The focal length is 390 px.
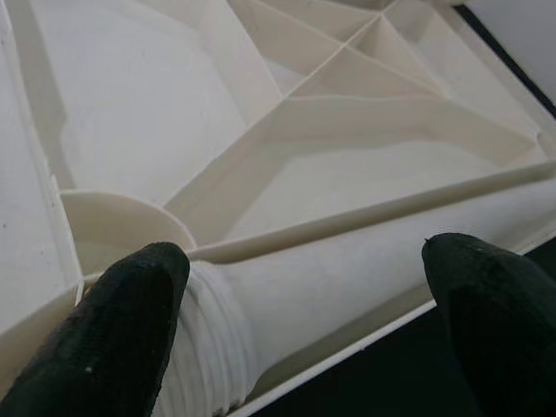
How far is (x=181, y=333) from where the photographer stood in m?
0.095

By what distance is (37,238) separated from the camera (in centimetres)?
10.4

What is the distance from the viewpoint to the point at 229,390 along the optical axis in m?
0.100

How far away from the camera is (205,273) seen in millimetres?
105

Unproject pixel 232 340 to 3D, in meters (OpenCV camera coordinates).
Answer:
(-0.012, 0.034, 0.102)

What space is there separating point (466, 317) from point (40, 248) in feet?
0.338

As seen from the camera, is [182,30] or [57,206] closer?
[57,206]

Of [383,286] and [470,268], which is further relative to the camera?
[383,286]

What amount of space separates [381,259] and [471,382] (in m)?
0.068

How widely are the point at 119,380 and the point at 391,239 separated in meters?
0.111

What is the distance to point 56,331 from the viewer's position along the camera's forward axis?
0.212 feet

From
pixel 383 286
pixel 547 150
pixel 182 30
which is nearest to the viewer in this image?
pixel 383 286

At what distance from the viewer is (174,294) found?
0.291 feet

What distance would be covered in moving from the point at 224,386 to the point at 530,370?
68 mm

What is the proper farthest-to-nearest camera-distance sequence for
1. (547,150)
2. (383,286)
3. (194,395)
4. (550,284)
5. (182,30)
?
1. (547,150)
2. (182,30)
3. (383,286)
4. (194,395)
5. (550,284)

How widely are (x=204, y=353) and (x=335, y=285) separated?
51 millimetres

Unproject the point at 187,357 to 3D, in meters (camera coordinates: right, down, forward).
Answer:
(-0.022, 0.036, 0.094)

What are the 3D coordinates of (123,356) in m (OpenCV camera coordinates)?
(-0.025, 0.024, 0.064)

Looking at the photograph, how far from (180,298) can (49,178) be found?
0.186 feet

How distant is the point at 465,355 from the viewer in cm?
7.7

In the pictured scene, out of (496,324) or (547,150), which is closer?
(496,324)

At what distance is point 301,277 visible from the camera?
125 millimetres

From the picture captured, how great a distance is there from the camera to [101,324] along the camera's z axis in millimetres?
65
